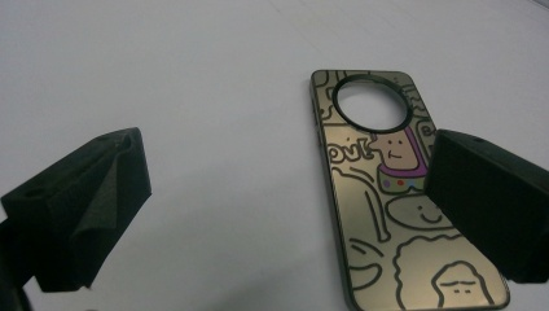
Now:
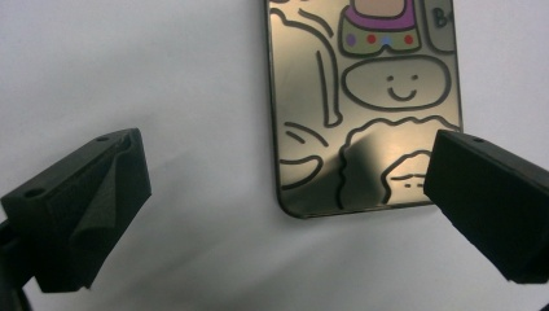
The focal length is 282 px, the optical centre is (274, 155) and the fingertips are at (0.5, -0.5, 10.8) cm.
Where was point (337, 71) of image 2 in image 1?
[381, 203]
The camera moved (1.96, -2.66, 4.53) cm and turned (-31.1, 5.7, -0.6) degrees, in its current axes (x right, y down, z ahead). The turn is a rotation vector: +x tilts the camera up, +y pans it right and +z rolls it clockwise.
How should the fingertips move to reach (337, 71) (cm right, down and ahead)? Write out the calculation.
Match in image 1: (381, 203)
Lens distortion: small
Without the rotation = (381, 203) rotated by (31.1, -5.7, 0.6) degrees = (355, 46)
Disparity in y = 46 - 71 = -25 px
Pixels from centre = 46 - 155 = -109 px
Depth = (focal length × move down - pixels from centre × move ahead) / disparity = (282 × (-2.66) - (-109) × 4.53) / (-25) = (-750.12 - (-493.77)) / (-25) = -256.35 / (-25) = 10.3 cm
Right of the camera = (x - centre x) × depth / focal length = (337 - 274) × 10.3 / 282 = 2.3 cm
Down from the camera = (y - centre y) × depth / focal length = (71 - 155) × 10.3 / 282 = -3.1 cm
From the fingertips = (right, down, depth) - fingertips = (2.3, -3.1, 10.3) - (0.5, -0.5, 10.8) = (1.8, -2.6, -0.5) cm
Is that point where the fingertips would close? no
